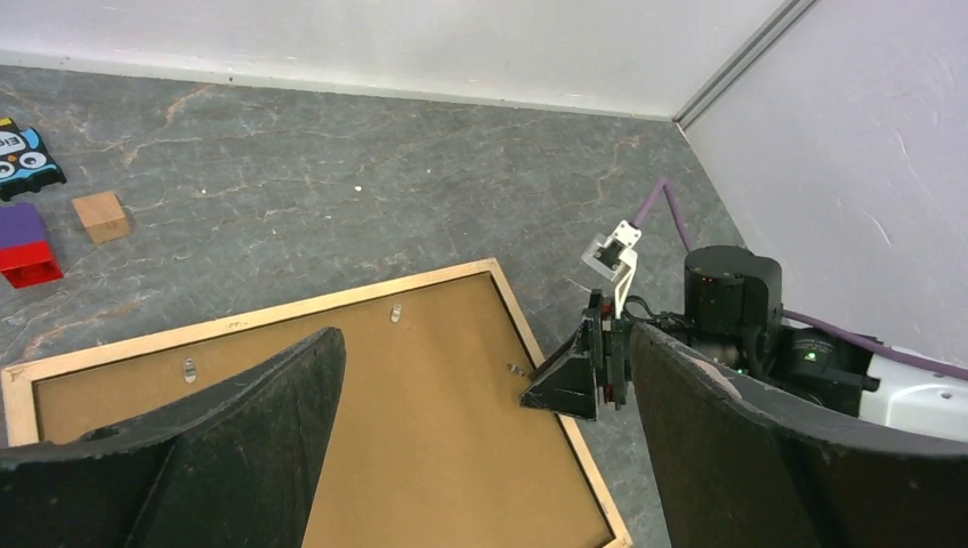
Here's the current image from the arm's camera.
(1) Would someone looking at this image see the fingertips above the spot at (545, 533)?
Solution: Yes.
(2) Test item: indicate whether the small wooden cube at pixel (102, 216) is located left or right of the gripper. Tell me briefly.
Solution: Left, that's it.
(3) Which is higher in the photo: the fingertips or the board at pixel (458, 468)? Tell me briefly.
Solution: In the photo, the fingertips appear higher than the board at pixel (458, 468).
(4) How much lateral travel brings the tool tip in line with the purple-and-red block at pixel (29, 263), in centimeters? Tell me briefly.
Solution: Just about 35.7 cm to the left.
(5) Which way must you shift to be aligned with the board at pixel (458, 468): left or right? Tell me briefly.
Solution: From what I can see, left.
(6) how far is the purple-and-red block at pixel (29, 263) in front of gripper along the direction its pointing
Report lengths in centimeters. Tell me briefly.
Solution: Roughly 17.1 cm ahead of the tips.
